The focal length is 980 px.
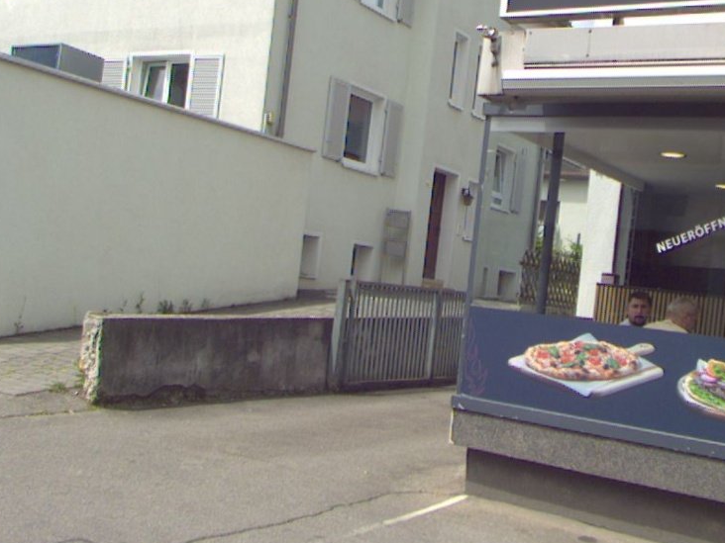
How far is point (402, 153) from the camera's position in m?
19.0

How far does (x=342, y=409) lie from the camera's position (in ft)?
33.6

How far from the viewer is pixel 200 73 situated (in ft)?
53.9

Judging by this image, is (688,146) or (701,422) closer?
(701,422)

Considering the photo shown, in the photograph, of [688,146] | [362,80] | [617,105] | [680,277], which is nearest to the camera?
[617,105]

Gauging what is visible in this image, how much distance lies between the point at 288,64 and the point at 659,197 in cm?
770

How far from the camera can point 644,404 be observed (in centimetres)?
598

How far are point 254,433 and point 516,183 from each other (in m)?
15.8

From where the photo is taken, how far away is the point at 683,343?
5.86 m

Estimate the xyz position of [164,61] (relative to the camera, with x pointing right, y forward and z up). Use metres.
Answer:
(-3.41, 17.14, 3.50)

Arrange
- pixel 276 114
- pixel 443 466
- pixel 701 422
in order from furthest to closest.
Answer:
pixel 276 114, pixel 443 466, pixel 701 422

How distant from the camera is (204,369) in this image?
9629 millimetres

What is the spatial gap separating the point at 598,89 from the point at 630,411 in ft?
6.31

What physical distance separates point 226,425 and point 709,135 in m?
4.77

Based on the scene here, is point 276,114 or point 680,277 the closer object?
point 680,277

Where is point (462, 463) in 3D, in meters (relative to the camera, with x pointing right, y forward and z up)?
(0.81, 7.87, -1.50)

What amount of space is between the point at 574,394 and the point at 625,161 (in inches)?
101

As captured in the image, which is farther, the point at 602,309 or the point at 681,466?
the point at 602,309

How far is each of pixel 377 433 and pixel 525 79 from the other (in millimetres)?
3982

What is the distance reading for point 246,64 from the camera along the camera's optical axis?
52.2 ft

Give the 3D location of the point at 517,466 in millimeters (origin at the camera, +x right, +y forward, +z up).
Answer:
(1039, 6486, -1258)

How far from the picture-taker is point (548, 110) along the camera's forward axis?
642 cm

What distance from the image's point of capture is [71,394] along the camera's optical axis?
864cm
